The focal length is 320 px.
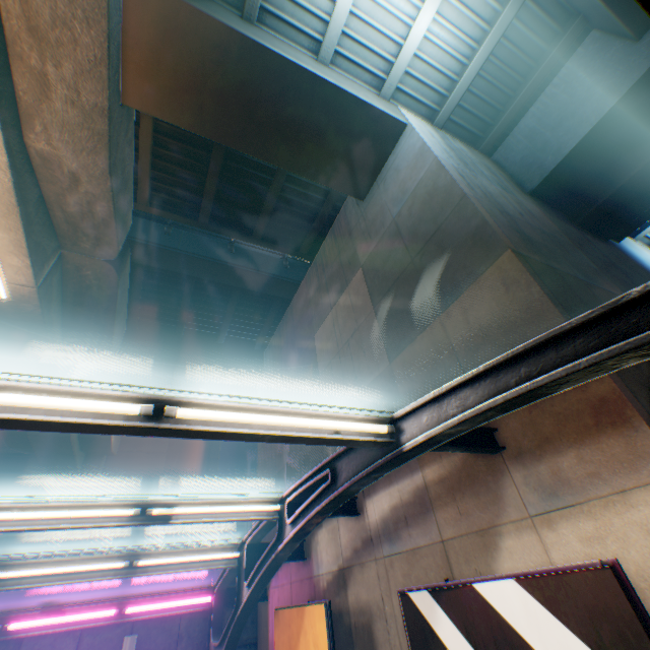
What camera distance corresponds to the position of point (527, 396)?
244 centimetres

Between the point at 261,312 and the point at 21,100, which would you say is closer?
the point at 21,100

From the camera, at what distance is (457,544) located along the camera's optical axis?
4387 mm

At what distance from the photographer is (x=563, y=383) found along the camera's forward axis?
89.0 inches

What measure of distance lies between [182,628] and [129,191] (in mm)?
12361

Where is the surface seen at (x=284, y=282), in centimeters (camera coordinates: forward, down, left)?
(1428, -185, 176)

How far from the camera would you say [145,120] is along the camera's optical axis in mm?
8078

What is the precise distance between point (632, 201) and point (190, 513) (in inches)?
484

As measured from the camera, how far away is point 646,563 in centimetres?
275

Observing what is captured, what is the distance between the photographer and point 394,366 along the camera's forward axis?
638 centimetres

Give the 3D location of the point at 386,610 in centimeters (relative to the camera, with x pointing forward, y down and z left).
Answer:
(532, 468, -101)

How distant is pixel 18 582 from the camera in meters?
5.94

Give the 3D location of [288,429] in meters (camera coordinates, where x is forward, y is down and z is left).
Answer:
(3.03, 0.97, 0.34)

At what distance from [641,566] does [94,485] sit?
22.7 metres

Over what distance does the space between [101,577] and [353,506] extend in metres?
5.11

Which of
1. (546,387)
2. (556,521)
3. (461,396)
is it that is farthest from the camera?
(556,521)

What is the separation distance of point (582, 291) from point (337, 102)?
6.13 m

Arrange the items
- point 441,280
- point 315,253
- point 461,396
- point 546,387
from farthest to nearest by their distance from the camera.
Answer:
point 315,253 → point 441,280 → point 461,396 → point 546,387

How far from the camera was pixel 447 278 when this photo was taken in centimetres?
553

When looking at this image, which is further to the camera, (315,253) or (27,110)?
(315,253)

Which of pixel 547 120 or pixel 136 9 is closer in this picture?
pixel 136 9

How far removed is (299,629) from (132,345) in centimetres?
1124

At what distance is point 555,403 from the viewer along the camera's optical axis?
3.63m
